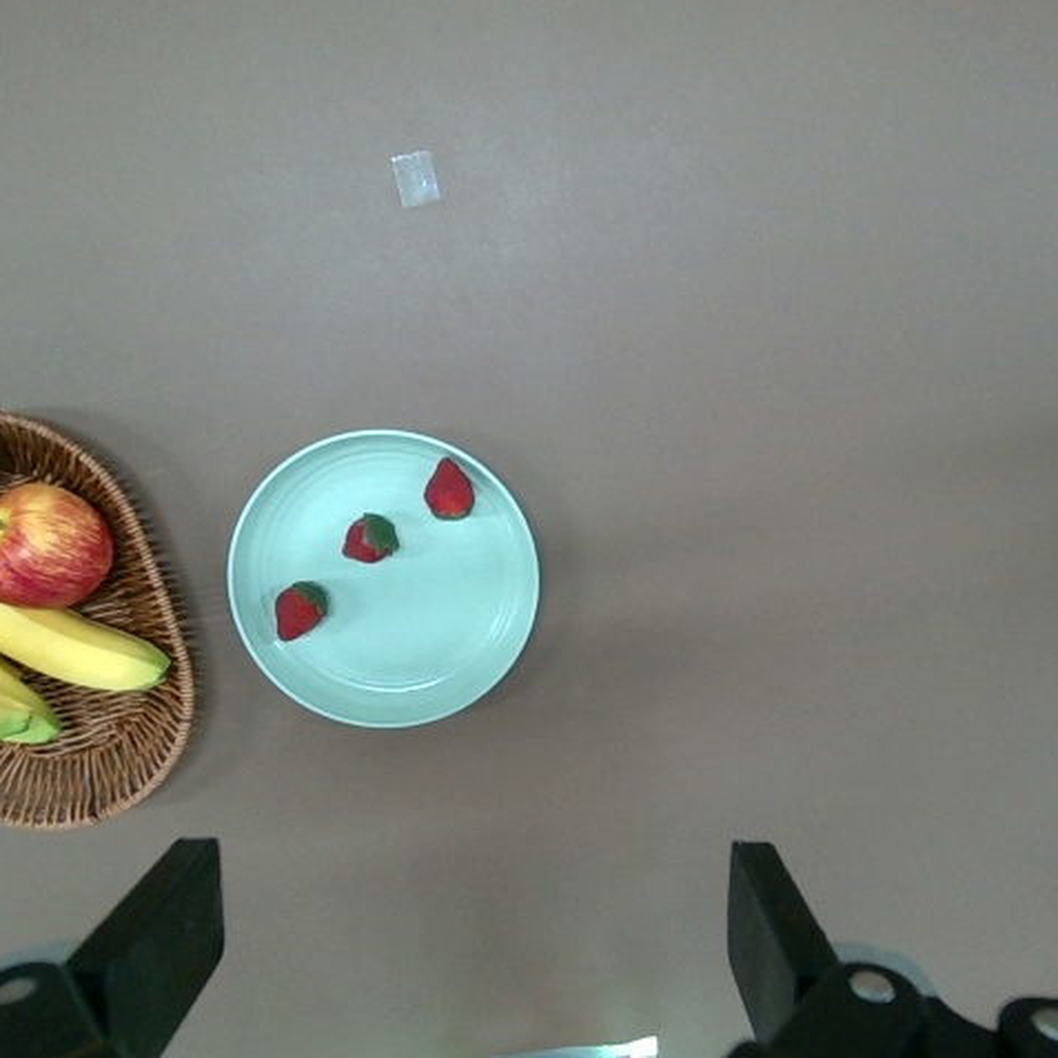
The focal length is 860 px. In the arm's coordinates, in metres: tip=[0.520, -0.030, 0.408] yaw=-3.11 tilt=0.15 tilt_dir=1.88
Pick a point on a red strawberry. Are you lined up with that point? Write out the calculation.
Red strawberry: pixel (449, 493)
Going straight down, the gripper lands at: (489, 489)
Gap right in the picture ≈ -0.026 m
Gap up in the picture ≈ 0.000 m
Picture right, in the arm's axes = (cos(yaw), sin(yaw)) = (cos(-3.11), sin(-3.11)) = (-1.000, -0.032)
Picture up, in the arm's axes = (-sin(yaw), cos(yaw)) = (0.032, -1.000)
Move = gap right * picture right + gap up * picture up = -0.026 * (-1.000, -0.032) + 0.000 * (0.032, -1.000) = (0.026, 0.001) m
New position = tip + move = (0.520, -0.030) + (0.026, 0.001) = (0.546, -0.029) m
Distance to move = sqrt(0.026^2 + 0.001^2) = 0.026 m
Lined up (within 0.02 m)? 0.026 >= 0.02, so no
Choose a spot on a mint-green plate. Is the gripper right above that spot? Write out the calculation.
Mint-green plate: pixel (424, 631)
Going straight down, the gripper lands at: (489, 489)
Gap right in the picture ≈ -0.047 m
Gap up in the picture ≈ -0.097 m
Picture right, in the arm's axes = (cos(yaw), sin(yaw)) = (cos(-3.11), sin(-3.11)) = (-1.000, -0.032)
Picture up, in the arm's axes = (-sin(yaw), cos(yaw)) = (0.032, -1.000)
Move = gap right * picture right + gap up * picture up = -0.047 * (-1.000, -0.032) + (-0.097) * (0.032, -1.000) = (0.044, 0.099) m
New position = tip + move = (0.520, -0.030) + (0.044, 0.099) = (0.564, 0.069) m
Distance to move = sqrt(0.044^2 + 0.099^2) = 0.108 m
Lined up (within 0.02 m)? 0.108 >= 0.02, so no
